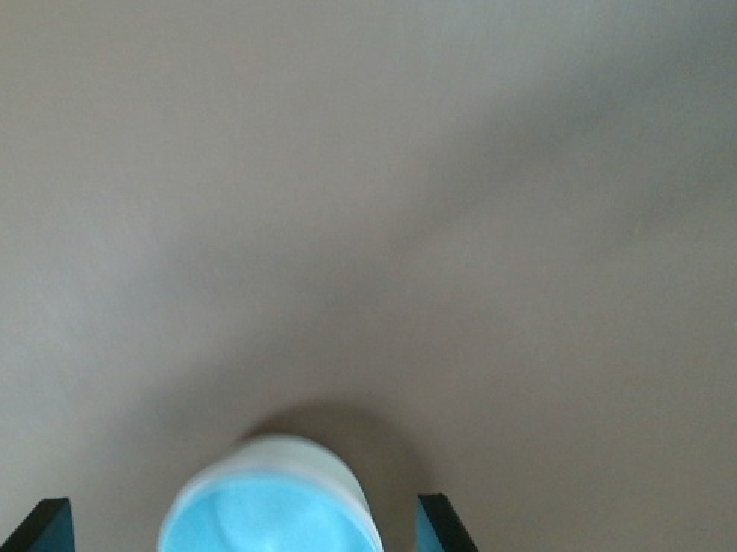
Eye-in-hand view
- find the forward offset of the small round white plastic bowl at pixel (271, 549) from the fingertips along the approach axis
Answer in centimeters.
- 15.5 cm
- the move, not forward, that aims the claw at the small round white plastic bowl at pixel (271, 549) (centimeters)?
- 0.5 cm right, 10.5 cm down
